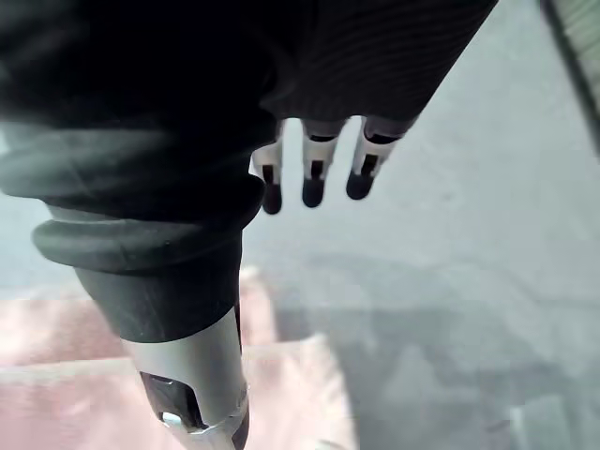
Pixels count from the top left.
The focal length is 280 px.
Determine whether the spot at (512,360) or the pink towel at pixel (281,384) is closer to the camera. the pink towel at pixel (281,384)
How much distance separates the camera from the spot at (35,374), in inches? roughly 7.3 in
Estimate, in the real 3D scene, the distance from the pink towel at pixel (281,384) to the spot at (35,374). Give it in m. roughly 0.166 m
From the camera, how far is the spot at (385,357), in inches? roughly 9.3 in
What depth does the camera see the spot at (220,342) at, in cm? roughly 7.7 cm
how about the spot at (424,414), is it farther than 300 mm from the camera no
